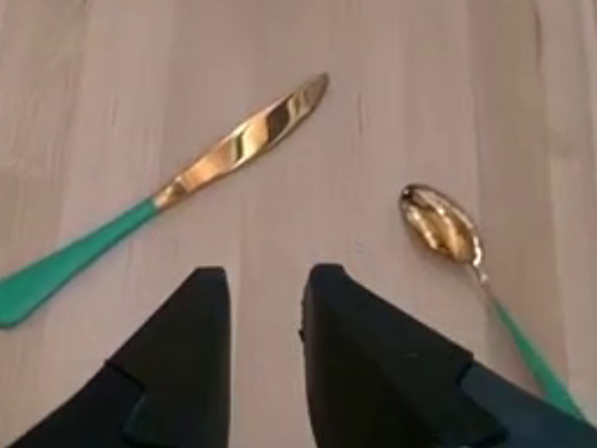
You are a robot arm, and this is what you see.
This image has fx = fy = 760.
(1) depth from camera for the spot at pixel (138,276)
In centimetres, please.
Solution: I'd estimate 37.7 centimetres.
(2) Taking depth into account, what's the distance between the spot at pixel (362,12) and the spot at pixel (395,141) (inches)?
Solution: About 3.3 inches apart.
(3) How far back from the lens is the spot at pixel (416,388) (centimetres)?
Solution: It's about 7.3 centimetres away.
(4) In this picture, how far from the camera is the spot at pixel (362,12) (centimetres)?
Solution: It's about 47.1 centimetres away.
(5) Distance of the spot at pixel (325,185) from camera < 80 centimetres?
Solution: Yes.
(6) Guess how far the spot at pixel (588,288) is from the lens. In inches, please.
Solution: I'd say 18.3 inches.
